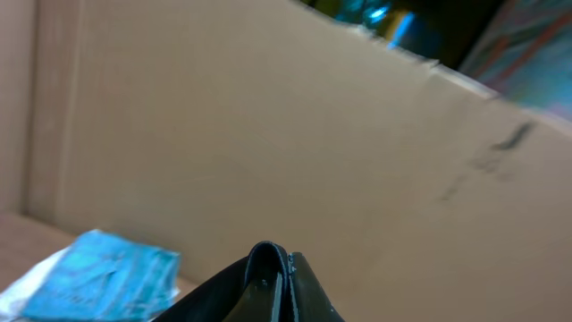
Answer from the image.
**Does the gap between the lens and the surface at (17, 52) exceed 28 centimeters?
(1) Yes
(2) No**
(1)

**Tell me how far into the scene the surface at (366, 175) sits, measured from the camera.
(1) 65.2 centimeters
(2) 38.2 centimeters**
(1)

**From where this photo was taken, how far away is the surface at (107, 130)?
(1) 143.8 centimeters
(2) 66.4 centimeters
(3) 30.6 centimeters**
(2)

**how far away is the surface at (382, 165) from the surface at (447, 147)
(1) 28.2 centimeters
(2) 6.9 centimeters
(3) 56.9 centimeters
(4) 13.9 centimeters**
(4)

